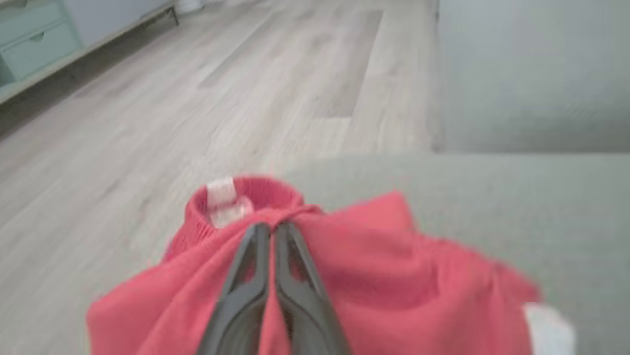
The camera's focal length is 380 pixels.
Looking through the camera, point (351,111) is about 1.23 m away.
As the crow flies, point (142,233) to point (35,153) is 0.84 m.
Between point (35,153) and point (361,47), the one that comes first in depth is point (35,153).
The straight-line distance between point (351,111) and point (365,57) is 0.47 m.
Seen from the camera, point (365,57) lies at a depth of 1.60 m.
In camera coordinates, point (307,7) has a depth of 2.51 m.
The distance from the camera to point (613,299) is 0.20 m.
